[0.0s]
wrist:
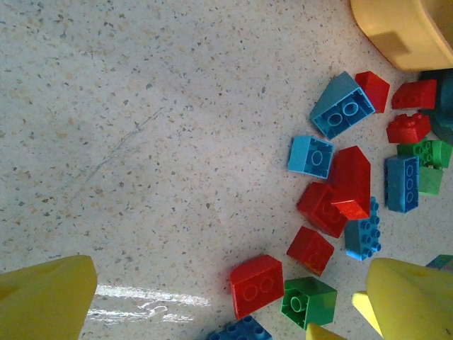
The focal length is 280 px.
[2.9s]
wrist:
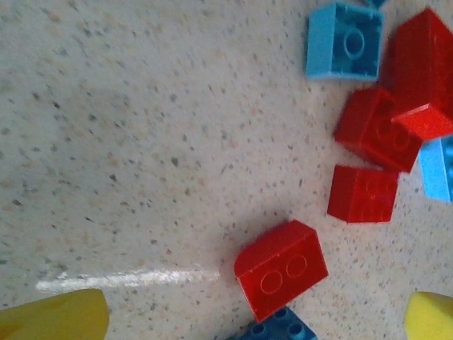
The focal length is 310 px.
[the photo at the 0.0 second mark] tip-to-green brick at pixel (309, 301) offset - right by 2.7 in, then down by 5.4 in, then forward by 3.7 in
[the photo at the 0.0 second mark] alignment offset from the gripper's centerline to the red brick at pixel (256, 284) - right by 0.8 in, then down by 4.3 in
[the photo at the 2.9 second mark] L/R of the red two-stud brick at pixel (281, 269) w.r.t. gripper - right
